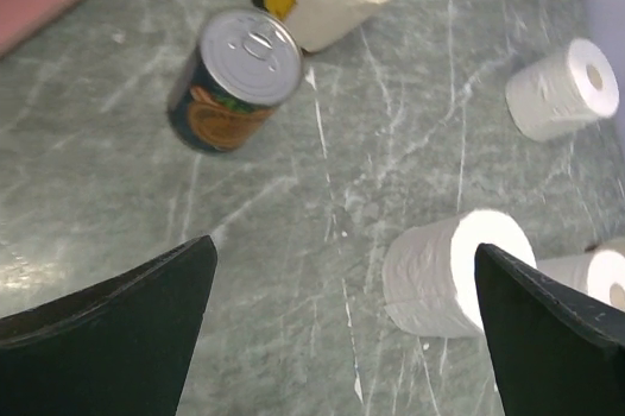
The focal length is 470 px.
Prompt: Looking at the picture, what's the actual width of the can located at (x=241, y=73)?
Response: Roughly 6.5 centimetres

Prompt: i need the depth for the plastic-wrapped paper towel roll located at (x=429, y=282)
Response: Roughly 40.0 centimetres

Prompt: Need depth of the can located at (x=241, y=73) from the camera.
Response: Roughly 31.1 centimetres

